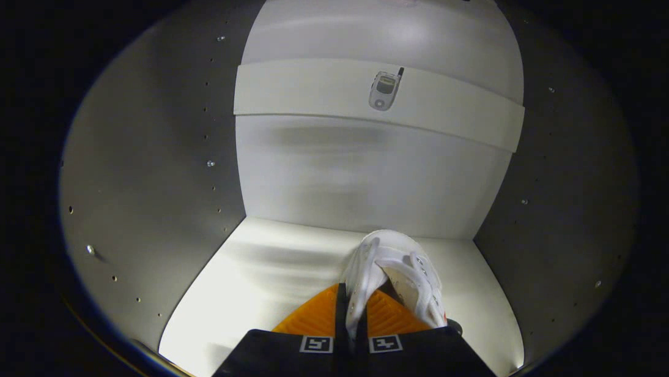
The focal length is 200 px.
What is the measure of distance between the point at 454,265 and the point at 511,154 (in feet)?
0.55

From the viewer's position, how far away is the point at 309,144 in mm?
201

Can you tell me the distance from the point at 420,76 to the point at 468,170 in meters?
0.12

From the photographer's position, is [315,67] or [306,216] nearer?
[315,67]

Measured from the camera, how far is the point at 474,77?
0.14 meters

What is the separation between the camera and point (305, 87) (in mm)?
173

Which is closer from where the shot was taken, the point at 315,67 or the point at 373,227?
the point at 315,67

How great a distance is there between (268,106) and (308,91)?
0.05 m

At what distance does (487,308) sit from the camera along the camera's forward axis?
0.372 ft

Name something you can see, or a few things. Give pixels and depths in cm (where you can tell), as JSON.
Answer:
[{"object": "white shelf", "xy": [299, 89], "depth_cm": 17.5}, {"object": "small flip phone", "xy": [384, 89], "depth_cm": 16.3}, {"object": "white shoe", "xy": [403, 263]}]

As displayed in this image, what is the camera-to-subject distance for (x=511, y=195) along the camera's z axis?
0.542 ft

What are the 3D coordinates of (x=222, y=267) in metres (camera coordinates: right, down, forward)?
(-0.115, 0.088, 0.165)

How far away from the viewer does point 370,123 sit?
0.596 ft

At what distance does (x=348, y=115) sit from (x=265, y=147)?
0.321ft

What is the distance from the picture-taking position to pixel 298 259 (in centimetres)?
18.8

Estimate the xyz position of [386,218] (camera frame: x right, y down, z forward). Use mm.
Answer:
(62, 41, 229)

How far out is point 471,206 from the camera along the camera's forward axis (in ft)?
0.67
